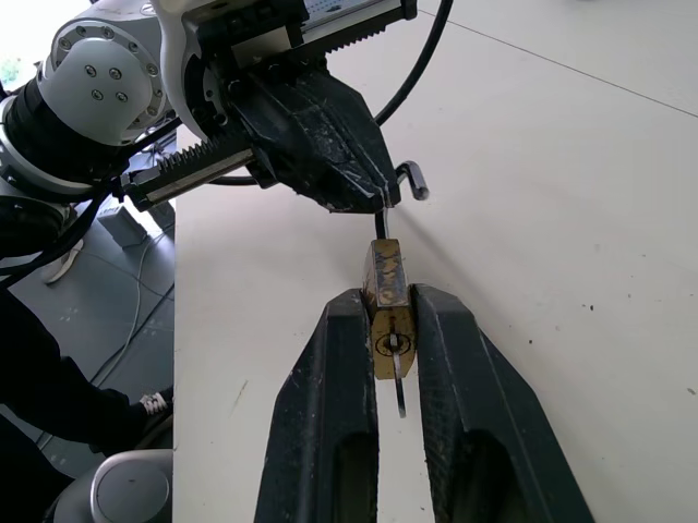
Question: Who is nearer to the camera, pixel x=268, y=267 or pixel x=348, y=378?
Answer: pixel x=348, y=378

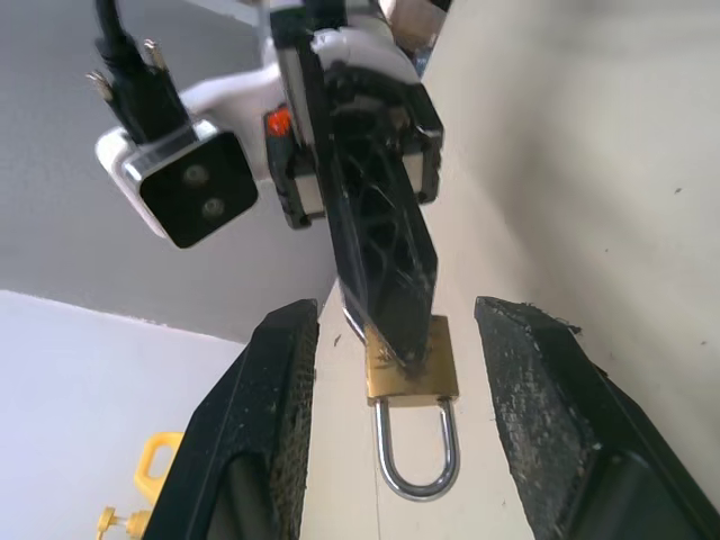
Question: Who is nearer to the camera, pixel x=563, y=200 or pixel x=578, y=451?
Answer: pixel x=578, y=451

